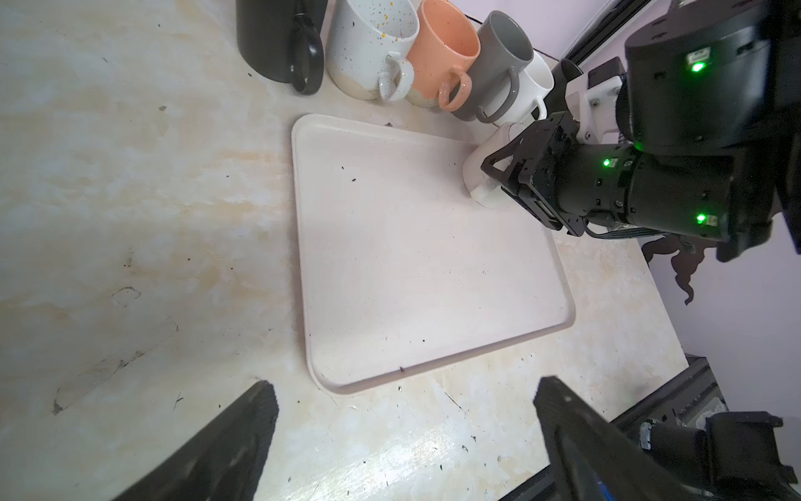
**Question:** Along the image's horizontal axis, which side of the black mug located at (279, 26) do the jaws fall on? Return JSON.
**Answer:** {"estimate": "right"}

**Question:** to avoid bumping into the handle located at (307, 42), should the gripper go left or right? Return JSON.
**Answer:** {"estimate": "right"}

**Question:** To come in line with the stationary gripper, must the white mug located at (374, 32) move to the left? Return JSON.
**Answer:** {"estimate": false}

